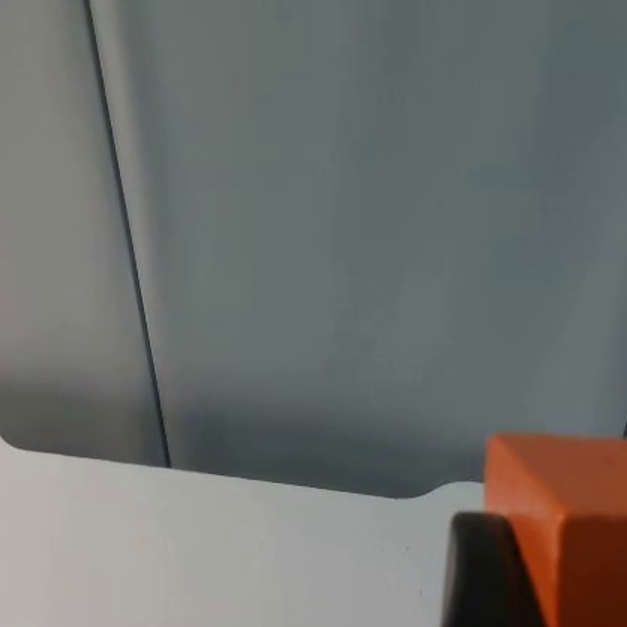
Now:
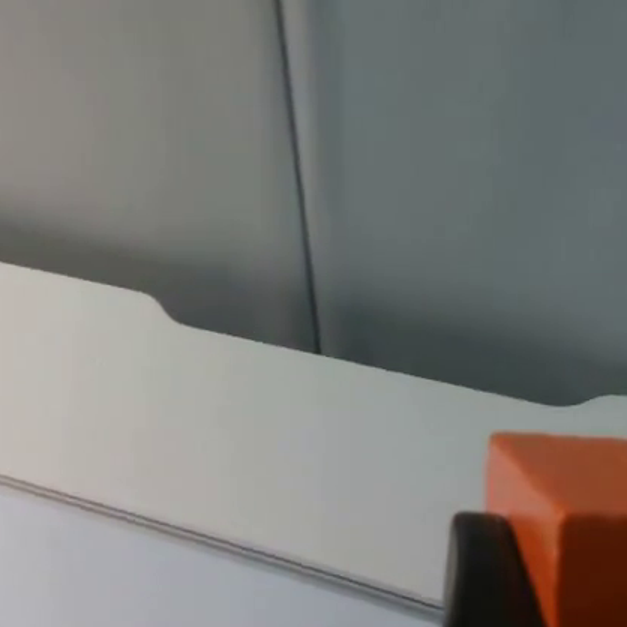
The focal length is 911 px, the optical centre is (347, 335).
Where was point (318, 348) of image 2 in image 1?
[170, 465]
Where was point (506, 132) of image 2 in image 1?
[331, 243]
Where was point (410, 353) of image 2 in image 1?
[261, 458]
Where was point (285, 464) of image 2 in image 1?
[134, 587]
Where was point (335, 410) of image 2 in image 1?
[185, 525]
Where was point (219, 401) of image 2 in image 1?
[62, 527]
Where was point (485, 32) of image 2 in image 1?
[301, 152]
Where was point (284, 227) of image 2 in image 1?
[123, 342]
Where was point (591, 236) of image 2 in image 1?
[420, 335]
